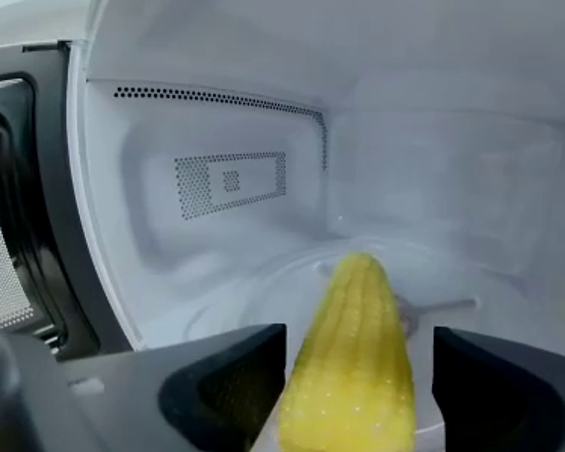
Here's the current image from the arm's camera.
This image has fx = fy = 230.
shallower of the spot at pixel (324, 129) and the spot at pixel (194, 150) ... spot at pixel (194, 150)
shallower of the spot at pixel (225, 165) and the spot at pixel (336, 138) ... spot at pixel (225, 165)
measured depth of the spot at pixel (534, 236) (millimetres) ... 133
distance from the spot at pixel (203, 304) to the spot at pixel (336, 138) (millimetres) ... 250
